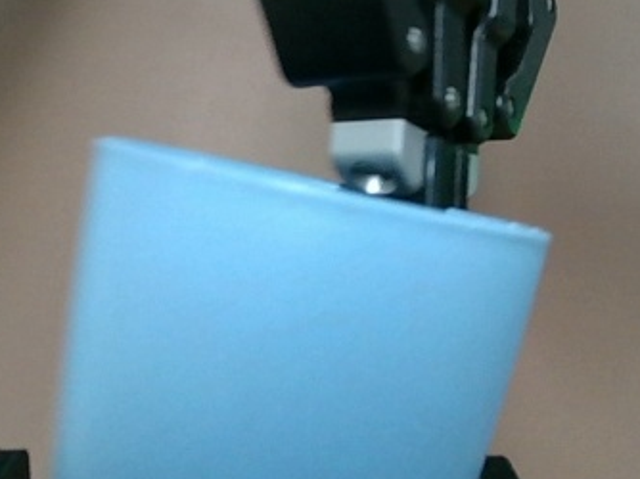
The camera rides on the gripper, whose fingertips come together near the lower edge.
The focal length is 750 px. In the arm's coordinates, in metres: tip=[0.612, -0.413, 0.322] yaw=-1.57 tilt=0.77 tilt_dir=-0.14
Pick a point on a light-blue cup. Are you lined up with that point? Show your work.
Light-blue cup: pixel (296, 345)
Spot straight below the gripper: (252, 467)
Error right in the image ≈ 0.003 m
Error up in the image ≈ -0.001 m
Image right, in the arm's axes = (cos(yaw), sin(yaw)) = (cos(-1.57), sin(-1.57)) = (0.001, -1.000)
Image up, in the arm's axes = (-sin(yaw), cos(yaw)) = (1.000, 0.001)
Move = error right * image right + error up * image up = 0.003 * (0.001, -1.000) + (-0.001) * (1.000, 0.001) = (-0.001, -0.003) m
New position = tip + move = (0.612, -0.413) + (-0.001, -0.003) = (0.611, -0.416) m
Distance to move = sqrt((-0.001)^2 + (-0.003)^2) = 0.003 m
Lined up (within 0.02 m)? 0.003 < 0.02, so yes
